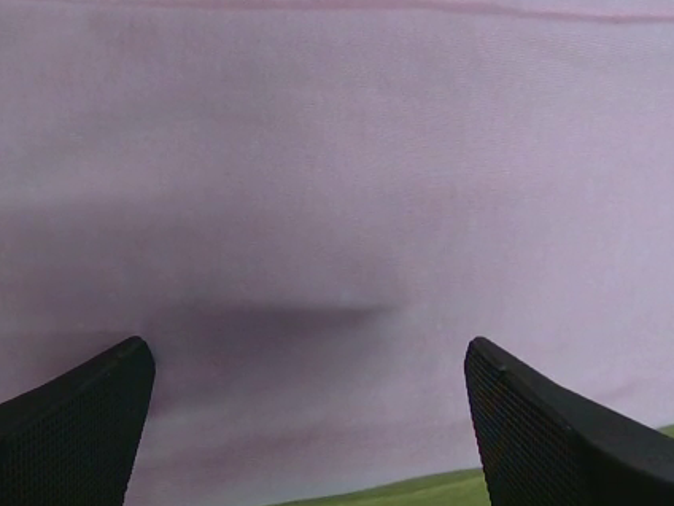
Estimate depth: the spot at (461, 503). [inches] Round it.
8 inches
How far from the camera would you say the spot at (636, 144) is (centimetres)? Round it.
18 centimetres
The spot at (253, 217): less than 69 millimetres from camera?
No
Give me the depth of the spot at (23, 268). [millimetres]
138 millimetres
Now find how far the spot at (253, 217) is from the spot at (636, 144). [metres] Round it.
0.12 metres
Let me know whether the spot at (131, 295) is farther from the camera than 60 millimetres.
Yes
